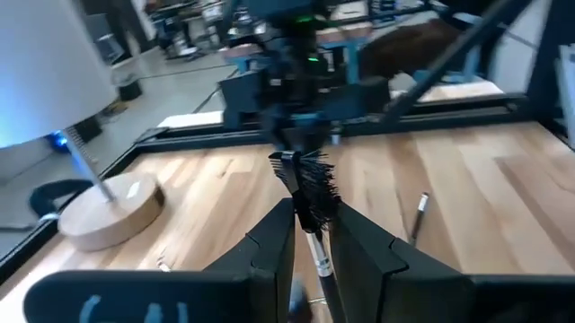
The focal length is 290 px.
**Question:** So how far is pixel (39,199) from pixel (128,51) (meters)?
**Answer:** 5.425 m

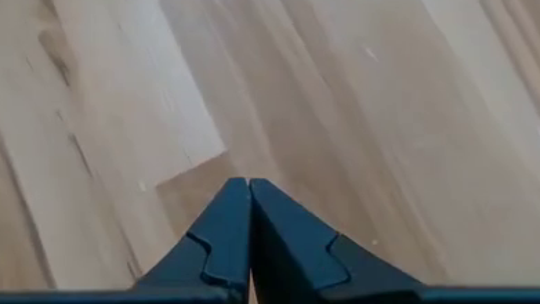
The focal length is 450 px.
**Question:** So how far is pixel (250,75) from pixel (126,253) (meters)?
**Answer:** 0.086 m

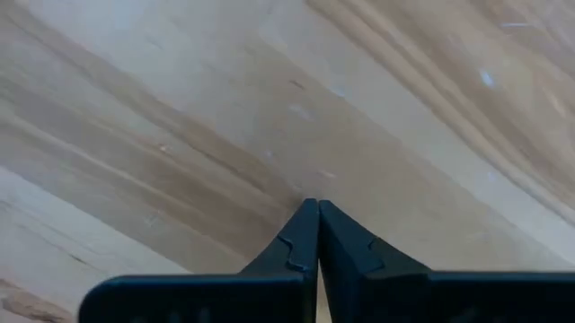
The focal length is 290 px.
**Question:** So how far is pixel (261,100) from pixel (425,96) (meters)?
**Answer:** 0.052 m

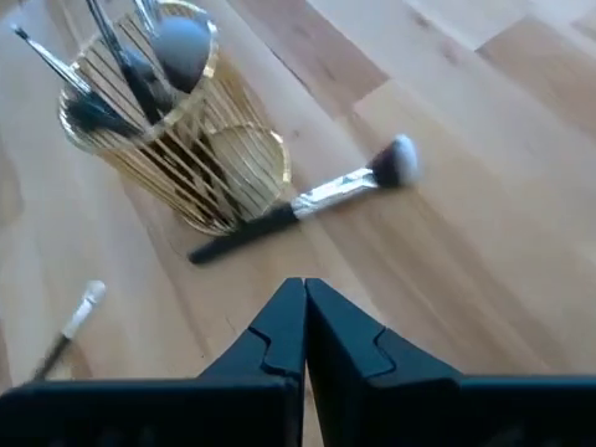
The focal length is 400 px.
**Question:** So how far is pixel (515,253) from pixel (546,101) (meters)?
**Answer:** 0.087 m

